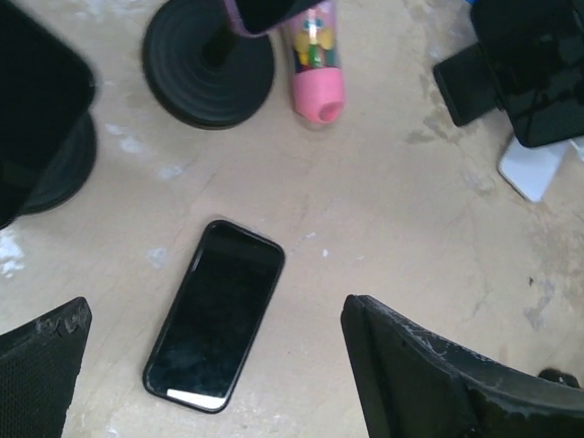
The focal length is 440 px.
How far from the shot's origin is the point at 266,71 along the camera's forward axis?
0.369 m

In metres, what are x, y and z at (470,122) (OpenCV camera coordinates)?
(0.180, -0.098, 0.465)

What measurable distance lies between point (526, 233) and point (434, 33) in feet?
0.775

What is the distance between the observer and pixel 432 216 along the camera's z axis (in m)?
0.452

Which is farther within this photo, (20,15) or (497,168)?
(497,168)

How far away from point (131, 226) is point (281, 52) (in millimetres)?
200

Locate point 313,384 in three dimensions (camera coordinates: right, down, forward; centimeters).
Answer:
(1.9, 15.1, 39.6)

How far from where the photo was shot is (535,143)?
434 mm

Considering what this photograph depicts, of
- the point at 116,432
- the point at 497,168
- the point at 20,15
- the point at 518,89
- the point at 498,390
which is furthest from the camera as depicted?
the point at 497,168

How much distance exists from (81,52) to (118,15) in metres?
0.042

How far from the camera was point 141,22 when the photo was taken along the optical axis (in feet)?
1.123

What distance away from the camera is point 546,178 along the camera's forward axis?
50.4 centimetres

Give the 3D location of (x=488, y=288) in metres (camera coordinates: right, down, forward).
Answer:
(0.205, 0.074, 0.479)

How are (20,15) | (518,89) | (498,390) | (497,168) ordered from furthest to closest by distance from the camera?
(497,168), (518,89), (20,15), (498,390)

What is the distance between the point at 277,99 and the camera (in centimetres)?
38.8

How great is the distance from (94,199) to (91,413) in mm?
167

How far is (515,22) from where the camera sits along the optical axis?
15.64 inches

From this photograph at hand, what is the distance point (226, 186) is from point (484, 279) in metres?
0.294

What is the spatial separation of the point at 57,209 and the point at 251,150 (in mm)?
164

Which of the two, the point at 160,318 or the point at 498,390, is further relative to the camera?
the point at 160,318

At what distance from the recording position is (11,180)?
133 mm

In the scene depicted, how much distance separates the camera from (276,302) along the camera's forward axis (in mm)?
383
